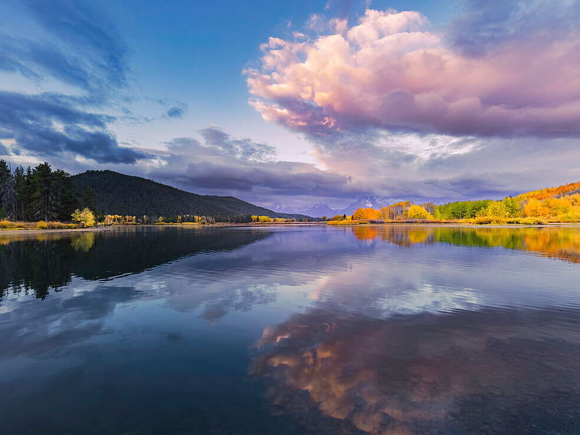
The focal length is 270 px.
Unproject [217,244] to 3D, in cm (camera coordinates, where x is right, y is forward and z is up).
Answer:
(-1655, 6243, -643)

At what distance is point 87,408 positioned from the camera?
25.6 feet

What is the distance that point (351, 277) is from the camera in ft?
82.9

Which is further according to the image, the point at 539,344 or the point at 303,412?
the point at 539,344

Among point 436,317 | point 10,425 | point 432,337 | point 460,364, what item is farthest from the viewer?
point 436,317

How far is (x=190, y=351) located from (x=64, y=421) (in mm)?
4371

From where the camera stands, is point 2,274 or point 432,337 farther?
point 2,274

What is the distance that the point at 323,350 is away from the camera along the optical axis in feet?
35.8

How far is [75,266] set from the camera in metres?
31.3

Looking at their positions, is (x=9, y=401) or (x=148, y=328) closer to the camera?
(x=9, y=401)

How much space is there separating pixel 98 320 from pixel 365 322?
14297mm

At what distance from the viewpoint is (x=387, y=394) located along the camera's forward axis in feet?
25.9

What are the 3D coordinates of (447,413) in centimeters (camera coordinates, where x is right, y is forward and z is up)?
(418, 706, -521)

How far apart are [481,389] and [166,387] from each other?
977cm

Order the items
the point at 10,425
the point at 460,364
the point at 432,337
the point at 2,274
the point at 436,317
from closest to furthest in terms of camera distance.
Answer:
the point at 10,425 < the point at 460,364 < the point at 432,337 < the point at 436,317 < the point at 2,274

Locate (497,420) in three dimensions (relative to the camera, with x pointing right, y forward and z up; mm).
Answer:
(5279, 6753, -5188)

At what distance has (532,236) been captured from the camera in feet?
229

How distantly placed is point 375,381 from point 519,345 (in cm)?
711

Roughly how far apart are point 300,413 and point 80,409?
6.22m

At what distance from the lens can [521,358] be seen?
9.92m

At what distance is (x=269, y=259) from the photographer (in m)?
38.1

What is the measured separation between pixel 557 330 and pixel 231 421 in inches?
590

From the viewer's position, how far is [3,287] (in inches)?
856
